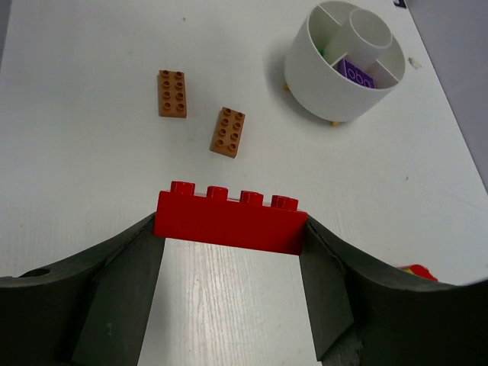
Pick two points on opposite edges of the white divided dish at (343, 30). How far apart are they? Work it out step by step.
True size ≈ 13.7 cm
Opposite edges: (303, 24), (380, 100)
Size in pixels = √((380 - 303)² + (100 - 24)²) = 108 px
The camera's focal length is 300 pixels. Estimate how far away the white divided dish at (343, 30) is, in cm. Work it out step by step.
Depth = focal length × true size / size in pixels = 300 × 13.7 / 108 = 38.1 cm
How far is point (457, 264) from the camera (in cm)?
42.6
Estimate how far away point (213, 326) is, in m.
0.298
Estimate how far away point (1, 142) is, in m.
0.298
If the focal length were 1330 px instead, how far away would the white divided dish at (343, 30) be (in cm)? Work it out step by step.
Depth = focal length × true size / size in pixels = 1330 × 13.7 / 108 = 168.7 cm
